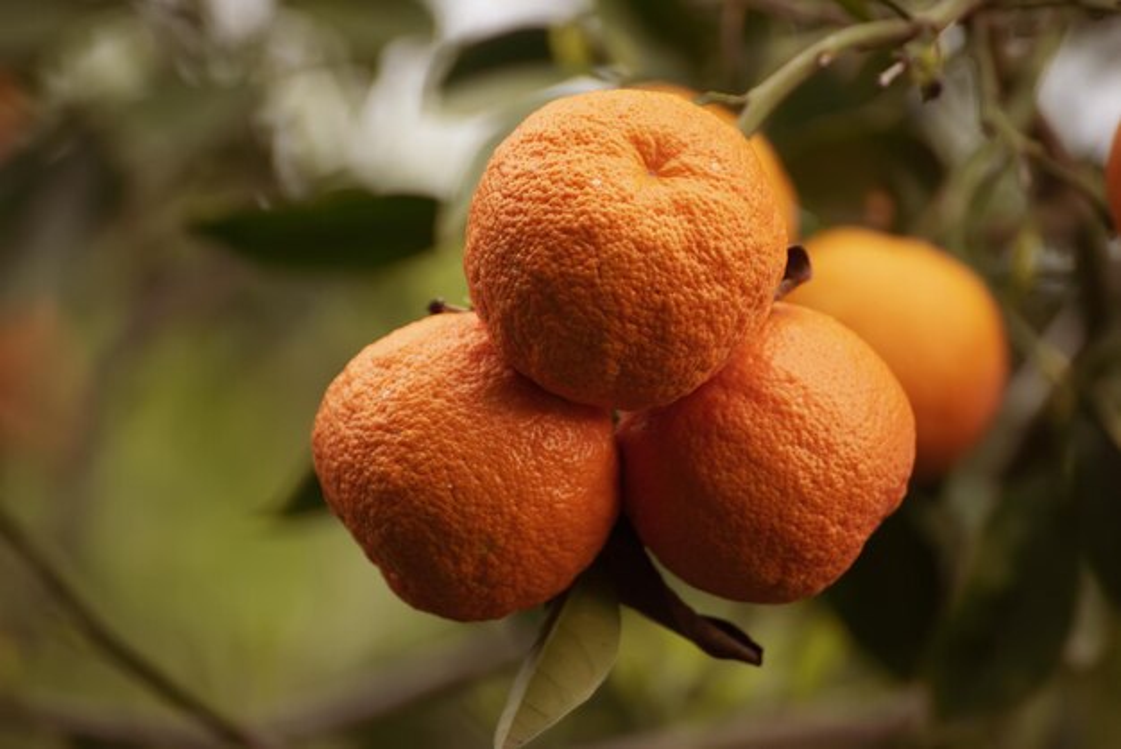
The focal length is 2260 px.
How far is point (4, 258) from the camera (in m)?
0.870
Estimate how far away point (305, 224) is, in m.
0.644
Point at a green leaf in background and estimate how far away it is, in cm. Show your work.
Location: (1010, 604)
Edge pixels: (966, 715), (1055, 472)
Apparent size = sqrt((1055 - 966)**2 + (715 - 472)**2) = 259 px
Real size ~ 7.3 cm
Distance from the camera = focal length * real size / apparent size = 2260 * 7.3 / 259 = 63.7 cm
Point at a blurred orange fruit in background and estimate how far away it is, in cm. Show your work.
Location: (917, 330)
Edge pixels: (842, 228), (985, 429)
Apparent size = sqrt((985 - 842)**2 + (429 - 228)**2) = 247 px
Real size ~ 6.6 cm
Distance from the camera = focal length * real size / apparent size = 2260 * 6.6 / 247 = 60.4 cm
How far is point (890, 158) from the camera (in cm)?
70.8
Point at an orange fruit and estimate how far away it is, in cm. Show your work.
Location: (622, 248)
Edge pixels: (525, 373), (722, 122)
Apparent size = sqrt((722 - 525)**2 + (373 - 122)**2) = 319 px
Real size ~ 6.6 cm
Distance from the camera = focal length * real size / apparent size = 2260 * 6.6 / 319 = 46.8 cm
